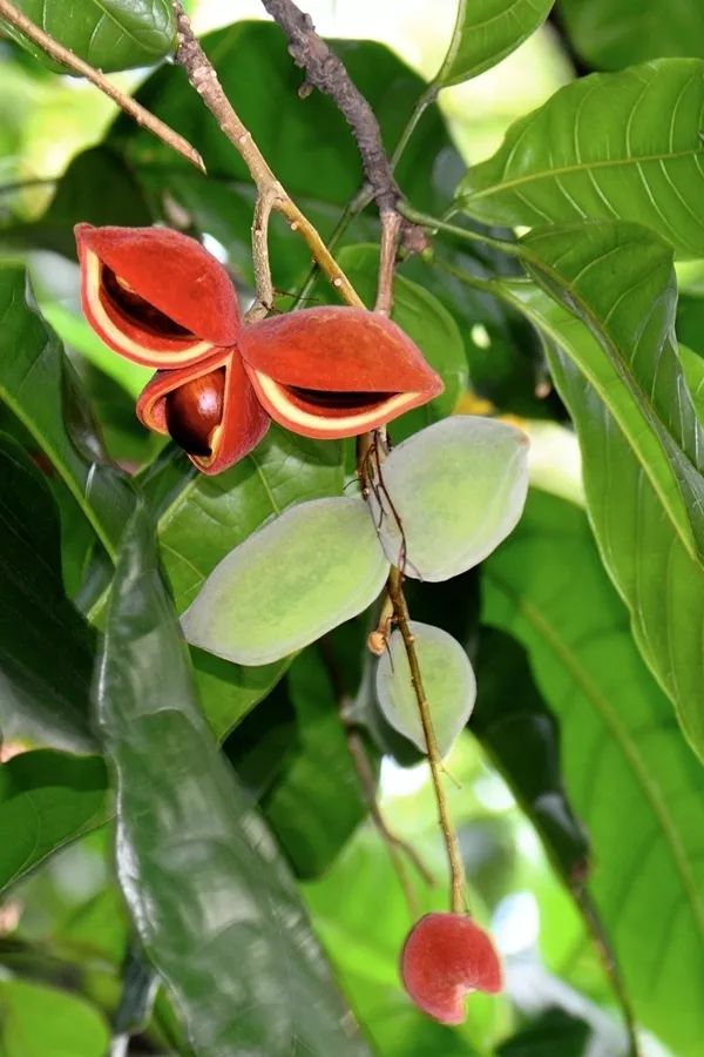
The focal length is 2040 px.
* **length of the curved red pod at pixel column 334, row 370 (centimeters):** 7
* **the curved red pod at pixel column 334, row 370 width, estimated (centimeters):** 5
